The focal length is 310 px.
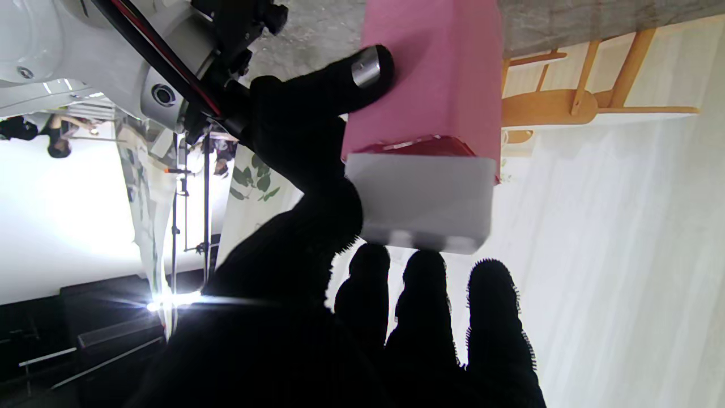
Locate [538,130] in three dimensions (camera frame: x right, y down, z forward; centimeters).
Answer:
(26.9, -11.4, 45.0)

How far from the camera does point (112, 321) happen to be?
310.2 centimetres

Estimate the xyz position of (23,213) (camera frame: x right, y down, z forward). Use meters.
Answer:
(-2.723, 0.047, 2.496)

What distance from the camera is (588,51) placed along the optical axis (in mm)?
428

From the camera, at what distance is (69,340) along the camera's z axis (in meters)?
2.898

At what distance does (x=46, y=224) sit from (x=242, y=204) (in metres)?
2.696

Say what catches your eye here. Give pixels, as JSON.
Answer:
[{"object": "pink scraper", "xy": [438, 84]}]

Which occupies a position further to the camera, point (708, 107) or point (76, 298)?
point (76, 298)

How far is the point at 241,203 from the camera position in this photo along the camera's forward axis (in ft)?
3.801

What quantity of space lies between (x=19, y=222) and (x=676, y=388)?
3.783 meters

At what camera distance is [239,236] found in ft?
3.789

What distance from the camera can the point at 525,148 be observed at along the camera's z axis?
45.8cm

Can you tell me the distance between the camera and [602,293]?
35.0 centimetres

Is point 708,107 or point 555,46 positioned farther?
point 555,46

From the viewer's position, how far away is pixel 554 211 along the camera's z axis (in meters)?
0.408

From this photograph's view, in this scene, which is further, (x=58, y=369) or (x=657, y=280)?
(x=58, y=369)

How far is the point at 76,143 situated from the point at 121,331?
182.9 centimetres

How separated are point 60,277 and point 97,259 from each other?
12.19 inches
